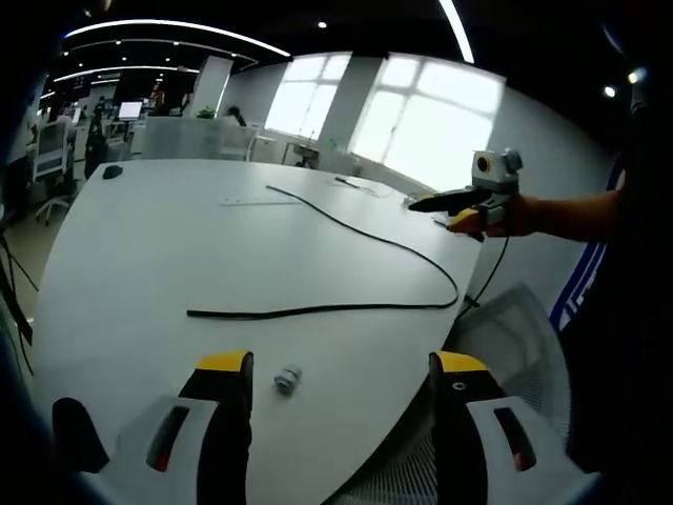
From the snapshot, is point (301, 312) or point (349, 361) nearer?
point (349, 361)

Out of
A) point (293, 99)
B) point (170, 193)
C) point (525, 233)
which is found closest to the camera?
point (525, 233)

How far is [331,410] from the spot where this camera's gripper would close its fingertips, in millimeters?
128

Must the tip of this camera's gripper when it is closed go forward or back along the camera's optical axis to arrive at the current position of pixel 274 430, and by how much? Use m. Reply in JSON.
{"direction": "forward", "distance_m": 0.036}

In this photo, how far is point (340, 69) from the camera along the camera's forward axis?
3012mm

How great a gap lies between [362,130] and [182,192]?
10.237ft

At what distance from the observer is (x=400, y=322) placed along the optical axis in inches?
14.30

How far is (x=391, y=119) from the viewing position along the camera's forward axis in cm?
266.5

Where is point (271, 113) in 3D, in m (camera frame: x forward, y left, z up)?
(4.262, 1.596, 3.319)

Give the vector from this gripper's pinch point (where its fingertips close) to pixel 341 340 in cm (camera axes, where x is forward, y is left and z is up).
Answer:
(17.1, 0.2, -5.6)

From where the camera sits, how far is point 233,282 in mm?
304

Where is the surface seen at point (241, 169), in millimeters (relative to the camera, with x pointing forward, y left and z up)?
(895, 452, 390)

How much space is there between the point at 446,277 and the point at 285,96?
201.41 inches

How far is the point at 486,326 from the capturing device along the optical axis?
13.74 inches

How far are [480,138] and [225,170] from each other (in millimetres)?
2629

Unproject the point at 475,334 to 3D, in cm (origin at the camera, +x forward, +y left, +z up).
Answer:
(36.2, -26.8, -15.5)

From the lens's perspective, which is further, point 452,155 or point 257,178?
point 452,155

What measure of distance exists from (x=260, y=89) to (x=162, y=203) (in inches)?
237.13

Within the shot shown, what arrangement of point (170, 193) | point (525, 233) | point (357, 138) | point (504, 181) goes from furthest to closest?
point (357, 138) → point (170, 193) → point (525, 233) → point (504, 181)

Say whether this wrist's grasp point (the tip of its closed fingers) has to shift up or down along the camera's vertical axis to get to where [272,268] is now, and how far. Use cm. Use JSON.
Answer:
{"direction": "up", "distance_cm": 3.5}

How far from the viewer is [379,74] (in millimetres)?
2556

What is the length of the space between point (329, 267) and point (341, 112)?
3.52 m

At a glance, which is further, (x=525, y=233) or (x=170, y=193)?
(x=170, y=193)

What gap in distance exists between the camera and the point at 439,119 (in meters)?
2.24

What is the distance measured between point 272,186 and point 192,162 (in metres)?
0.44

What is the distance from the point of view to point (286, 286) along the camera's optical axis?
0.34m

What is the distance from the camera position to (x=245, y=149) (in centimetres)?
266.0
